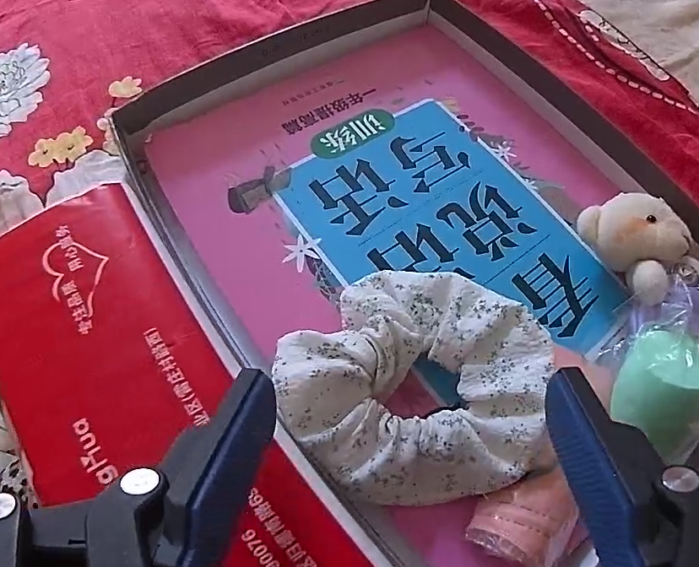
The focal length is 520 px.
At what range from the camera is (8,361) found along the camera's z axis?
129mm

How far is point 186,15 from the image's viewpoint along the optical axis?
32.3 centimetres

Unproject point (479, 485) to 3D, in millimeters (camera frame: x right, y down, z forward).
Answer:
(47, 77, 180)

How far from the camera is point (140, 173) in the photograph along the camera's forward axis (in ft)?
0.814

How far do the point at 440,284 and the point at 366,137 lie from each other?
0.345ft

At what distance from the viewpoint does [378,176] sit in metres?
0.262

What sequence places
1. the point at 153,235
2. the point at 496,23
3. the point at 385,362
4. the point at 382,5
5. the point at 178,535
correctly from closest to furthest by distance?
1. the point at 178,535
2. the point at 153,235
3. the point at 385,362
4. the point at 382,5
5. the point at 496,23

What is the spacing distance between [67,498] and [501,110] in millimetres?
288

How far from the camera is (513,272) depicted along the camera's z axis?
0.239 metres

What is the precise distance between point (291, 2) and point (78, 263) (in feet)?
0.893

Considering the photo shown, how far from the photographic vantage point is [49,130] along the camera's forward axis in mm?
276

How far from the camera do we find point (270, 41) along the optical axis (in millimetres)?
272

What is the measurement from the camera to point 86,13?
334mm

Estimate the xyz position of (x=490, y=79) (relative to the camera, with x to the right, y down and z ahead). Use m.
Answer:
(0.087, -0.128, 0.299)

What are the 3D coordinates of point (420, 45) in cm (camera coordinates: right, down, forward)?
(4.4, -15.3, 30.8)

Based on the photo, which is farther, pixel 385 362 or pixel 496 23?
pixel 496 23

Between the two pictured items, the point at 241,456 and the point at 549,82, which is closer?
the point at 241,456

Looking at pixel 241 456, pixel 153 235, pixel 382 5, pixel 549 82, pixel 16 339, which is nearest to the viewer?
pixel 241 456

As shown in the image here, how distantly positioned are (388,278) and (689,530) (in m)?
0.168

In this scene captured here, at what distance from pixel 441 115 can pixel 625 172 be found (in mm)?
111

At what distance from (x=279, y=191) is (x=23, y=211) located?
146mm

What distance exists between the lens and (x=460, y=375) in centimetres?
19.8

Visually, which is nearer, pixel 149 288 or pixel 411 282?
pixel 149 288
